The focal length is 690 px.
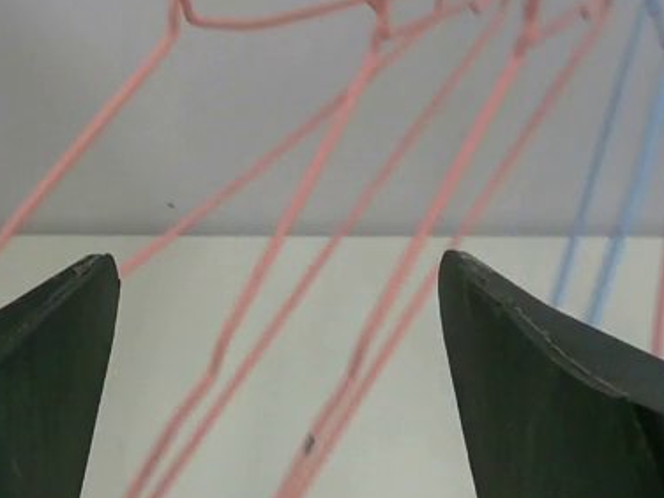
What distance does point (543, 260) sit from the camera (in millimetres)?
816

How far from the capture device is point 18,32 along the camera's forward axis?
588mm

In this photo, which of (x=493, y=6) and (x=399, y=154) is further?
(x=399, y=154)

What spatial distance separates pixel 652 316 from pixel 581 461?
0.760m

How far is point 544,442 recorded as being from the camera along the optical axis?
9.6 cm

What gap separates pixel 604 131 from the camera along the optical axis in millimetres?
723

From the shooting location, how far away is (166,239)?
778 millimetres

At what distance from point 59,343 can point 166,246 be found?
0.688 m

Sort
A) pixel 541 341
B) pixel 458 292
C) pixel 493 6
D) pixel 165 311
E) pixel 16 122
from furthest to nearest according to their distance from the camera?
pixel 165 311, pixel 16 122, pixel 493 6, pixel 458 292, pixel 541 341

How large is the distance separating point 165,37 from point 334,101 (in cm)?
17.2

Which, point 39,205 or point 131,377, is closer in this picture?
point 131,377

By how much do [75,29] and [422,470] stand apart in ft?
1.655

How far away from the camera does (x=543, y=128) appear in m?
0.720

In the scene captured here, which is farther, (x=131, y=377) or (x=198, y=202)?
(x=198, y=202)

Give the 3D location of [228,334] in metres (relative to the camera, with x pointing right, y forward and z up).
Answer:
(-0.105, 0.701, -0.085)

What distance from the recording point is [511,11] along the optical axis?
610 millimetres

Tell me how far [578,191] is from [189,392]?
0.477 m

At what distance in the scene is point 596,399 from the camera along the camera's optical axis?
81 mm

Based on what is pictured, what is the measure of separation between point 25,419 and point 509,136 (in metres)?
0.683

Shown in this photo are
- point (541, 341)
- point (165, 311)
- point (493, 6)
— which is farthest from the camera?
point (165, 311)

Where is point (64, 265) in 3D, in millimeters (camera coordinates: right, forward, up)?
(-300, 755, -19)

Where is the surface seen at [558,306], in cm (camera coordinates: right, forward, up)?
(24.2, 77.4, -6.0)

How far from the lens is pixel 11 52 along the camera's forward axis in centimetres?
60.2
